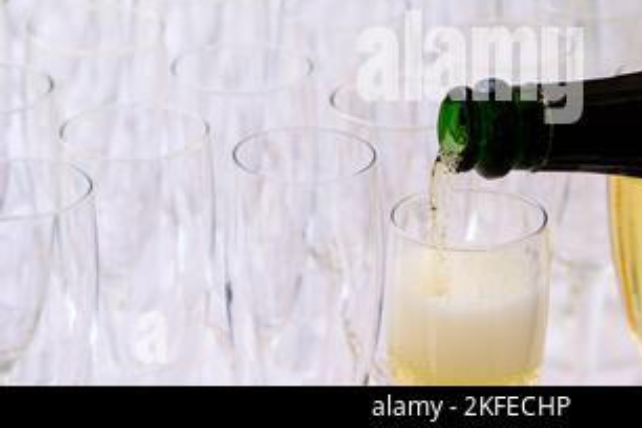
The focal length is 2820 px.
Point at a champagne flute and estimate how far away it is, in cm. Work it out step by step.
Position in the image: (147, 236)
Edges: (139, 105), (158, 380)
Apparent size = sqrt((158 - 139)^2 + (380 - 105)^2) = 276 px
True size ≈ 9.4 cm
Depth = focal length * true size / apparent size = 2820 * 9.4 / 276 = 96.0 cm
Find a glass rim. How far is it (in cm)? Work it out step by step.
Position in the image: (473, 246)
Edges: (389, 223), (548, 223)
Apparent size = 548 - 389 = 159 px
True size ≈ 5.4 cm
Depth = focal length * true size / apparent size = 2820 * 5.4 / 159 = 95.8 cm
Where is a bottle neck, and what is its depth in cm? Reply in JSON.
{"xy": [615, 122], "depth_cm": 99.3}
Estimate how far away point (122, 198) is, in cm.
96.5
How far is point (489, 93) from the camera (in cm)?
93.8
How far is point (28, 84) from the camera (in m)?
1.048
